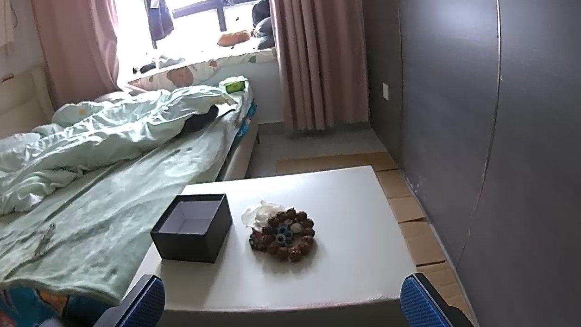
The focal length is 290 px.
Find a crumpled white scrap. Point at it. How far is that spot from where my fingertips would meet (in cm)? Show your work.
Where the fingertips would meet: pixel (283, 274), depth ≈ 12.9 cm
Crumpled white scrap: pixel (259, 213), depth ≈ 47.8 cm
Ahead = object depth - fingertip depth = 47.8 - 12.9 = 34.9 cm
Right of the fingertips ≈ -3.8 cm
Down from the fingertips ≈ -0.8 cm
Straight-line distance = sqrt(ahead^2 + right^2 + down^2) = sqrt(34.9^2 + (-3.8)^2 + (-0.8)^2) = 35.1 cm
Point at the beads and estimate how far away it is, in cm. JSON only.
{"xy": [285, 234], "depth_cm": 44.7}
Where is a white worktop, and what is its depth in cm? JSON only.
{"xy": [324, 271], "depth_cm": 38.8}
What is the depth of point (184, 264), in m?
0.44
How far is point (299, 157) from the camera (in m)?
1.74
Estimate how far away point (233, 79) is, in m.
1.55
